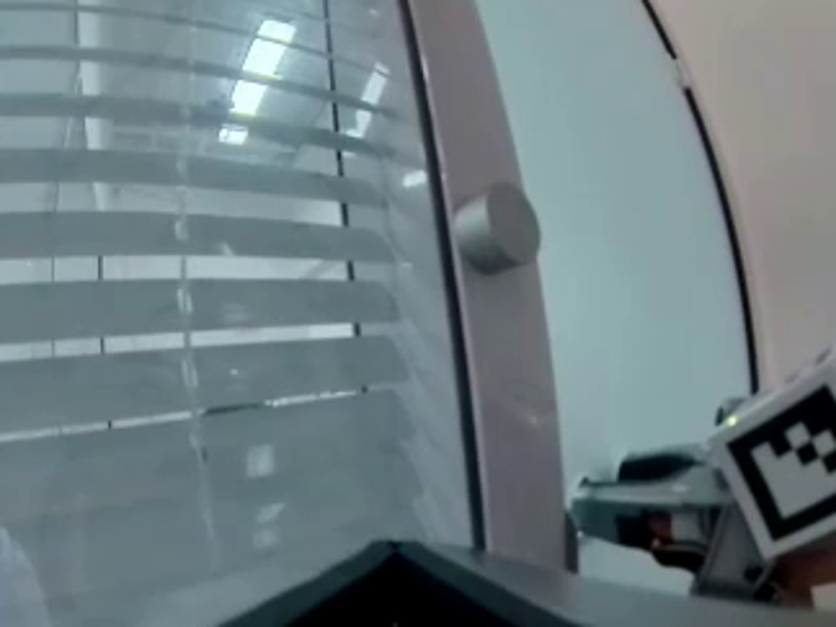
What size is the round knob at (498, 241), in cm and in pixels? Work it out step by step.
Actual size ≈ 2.5 cm
Edges: (482, 193), (508, 269)
Size in pixels = √((508 − 482)² + (269 − 193)²) = 80 px
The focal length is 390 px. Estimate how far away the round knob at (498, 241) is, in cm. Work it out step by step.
Distance = focal length × actual size ÷ size in pixels = 390 × 2.5 ÷ 80 = 12.2 cm
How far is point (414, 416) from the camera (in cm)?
12.7
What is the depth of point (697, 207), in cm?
49.4
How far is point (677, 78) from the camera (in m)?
0.639
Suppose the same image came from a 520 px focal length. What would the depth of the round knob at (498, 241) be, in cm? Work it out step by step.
Distance = focal length × actual size ÷ size in pixels = 520 × 2.5 ÷ 80 = 16.2 cm
